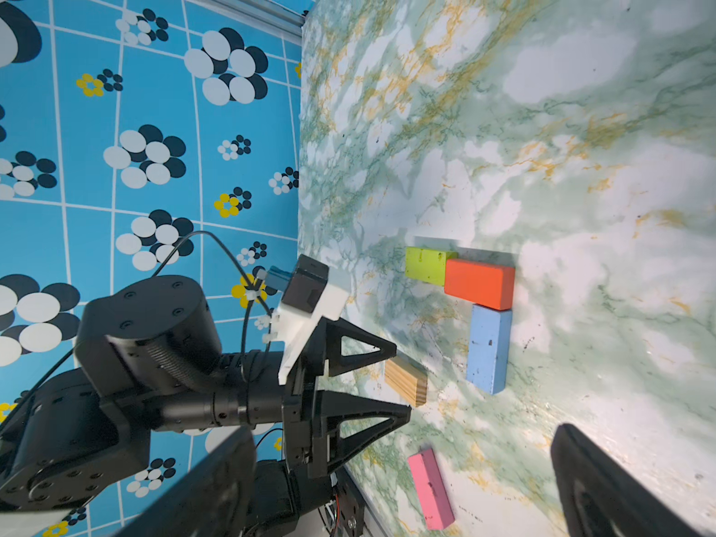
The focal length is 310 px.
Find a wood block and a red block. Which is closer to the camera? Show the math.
Wood block: at (404, 378), depth: about 30.8 cm
Red block: at (480, 282), depth: about 22.8 cm
Depths: 22.8 < 30.8
Answer: red block
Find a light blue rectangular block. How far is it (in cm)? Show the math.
Pixel: (489, 323)
Opposite edges: (484, 391), (492, 309)
Span in pixels = sqrt((492 - 484)^2 + (391 - 309)^2) = 82 px
Real span: about 5.7 cm
Distance = focal length * real span / span in pixels = 310 * 5.7 / 82 = 21.5 cm
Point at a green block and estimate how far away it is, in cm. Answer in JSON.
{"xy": [425, 261], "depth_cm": 27.7}
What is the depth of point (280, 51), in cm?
63.4
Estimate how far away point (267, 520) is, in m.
0.429
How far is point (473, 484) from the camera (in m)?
0.253
